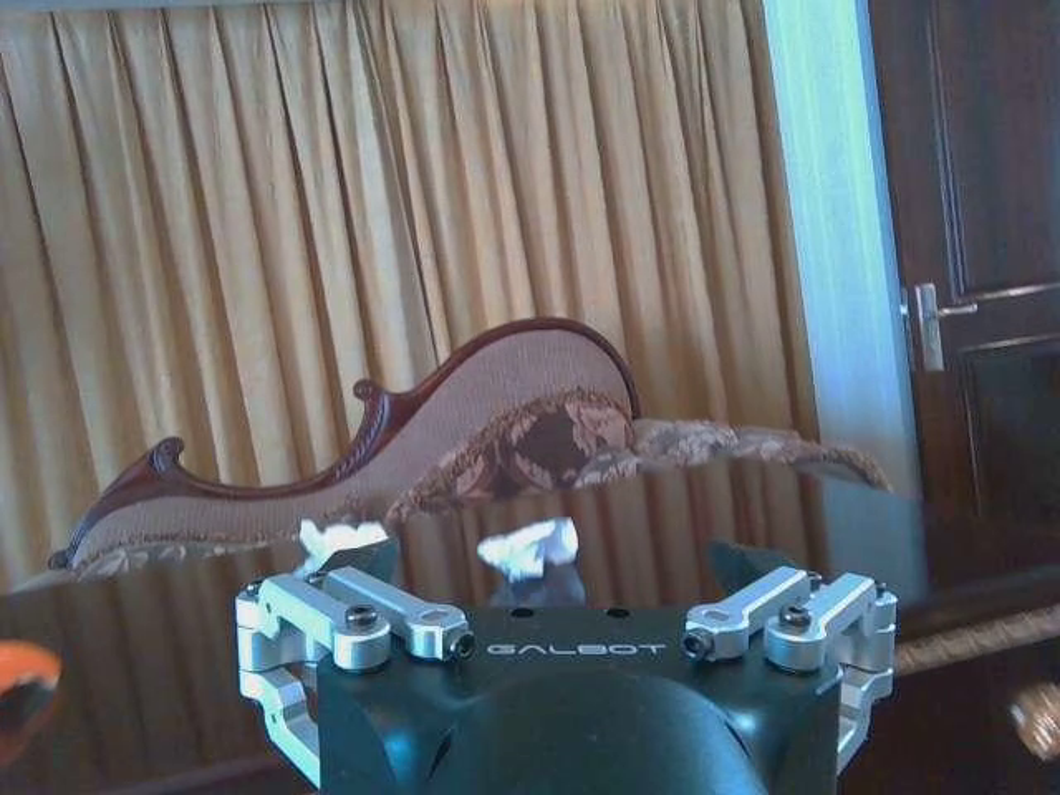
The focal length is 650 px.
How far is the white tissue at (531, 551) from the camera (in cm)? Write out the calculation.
Real size ≈ 7.3 cm
Endpoints: (490, 564), (577, 537)
Apparent size = √((577 − 490)² + (564 − 537)²) = 91 px
Distance from the camera = focal length × real size ÷ apparent size = 650 × 7.3 ÷ 91 = 52.1 cm
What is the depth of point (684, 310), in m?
2.623
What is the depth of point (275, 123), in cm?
229.2
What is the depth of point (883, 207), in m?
1.798
